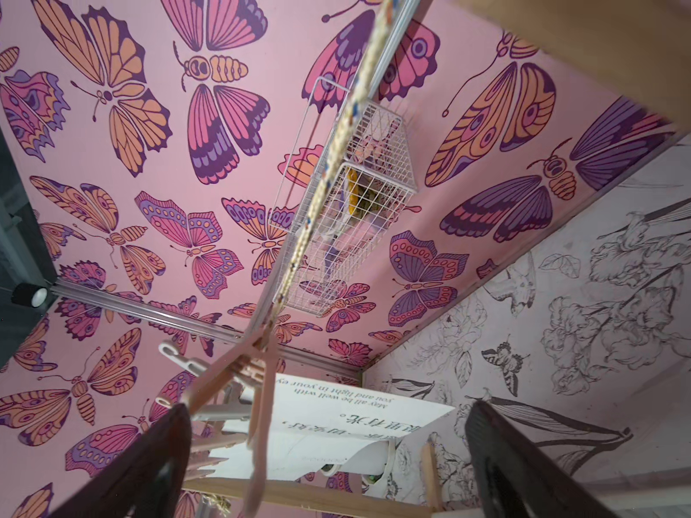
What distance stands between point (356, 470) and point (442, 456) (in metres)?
0.230

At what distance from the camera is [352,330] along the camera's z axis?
865 millimetres

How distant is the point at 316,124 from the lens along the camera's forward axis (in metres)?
0.440

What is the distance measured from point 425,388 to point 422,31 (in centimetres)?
63.4

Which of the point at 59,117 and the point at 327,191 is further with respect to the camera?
the point at 59,117

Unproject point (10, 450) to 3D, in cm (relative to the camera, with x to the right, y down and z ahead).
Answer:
(-71.9, 38.3, 58.5)

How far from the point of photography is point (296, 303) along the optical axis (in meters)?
0.776

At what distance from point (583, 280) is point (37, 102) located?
88.3cm

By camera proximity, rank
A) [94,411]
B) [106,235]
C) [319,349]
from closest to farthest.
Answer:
1. [106,235]
2. [94,411]
3. [319,349]

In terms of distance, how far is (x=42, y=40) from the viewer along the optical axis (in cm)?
37.1

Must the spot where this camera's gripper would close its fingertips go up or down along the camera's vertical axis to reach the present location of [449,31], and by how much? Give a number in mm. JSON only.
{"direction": "up", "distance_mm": 304}

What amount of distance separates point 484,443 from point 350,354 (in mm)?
916

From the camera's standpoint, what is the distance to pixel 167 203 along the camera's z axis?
1.855 ft

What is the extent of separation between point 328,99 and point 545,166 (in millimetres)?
348

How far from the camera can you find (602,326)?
1.360 feet

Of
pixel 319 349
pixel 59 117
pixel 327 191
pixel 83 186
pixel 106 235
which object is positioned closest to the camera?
pixel 327 191

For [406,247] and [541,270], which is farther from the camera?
[406,247]

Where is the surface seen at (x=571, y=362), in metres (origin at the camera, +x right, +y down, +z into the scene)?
(0.316, 0.136, 0.434)

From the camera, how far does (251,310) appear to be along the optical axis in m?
0.821

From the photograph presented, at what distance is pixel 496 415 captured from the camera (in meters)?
0.088

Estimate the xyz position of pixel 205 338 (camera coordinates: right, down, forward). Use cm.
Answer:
(-43.7, 22.9, 88.1)

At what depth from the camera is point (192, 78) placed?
39.9 cm

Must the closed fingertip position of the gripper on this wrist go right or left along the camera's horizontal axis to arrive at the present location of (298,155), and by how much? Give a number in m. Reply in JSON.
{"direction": "left", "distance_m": 0.075}

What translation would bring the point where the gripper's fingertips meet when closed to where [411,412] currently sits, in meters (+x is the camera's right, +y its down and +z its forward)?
(0.056, 0.062, 0.135)

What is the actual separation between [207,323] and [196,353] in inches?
3.43

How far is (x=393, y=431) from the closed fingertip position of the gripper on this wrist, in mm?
192

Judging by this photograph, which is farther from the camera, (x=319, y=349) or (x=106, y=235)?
(x=319, y=349)
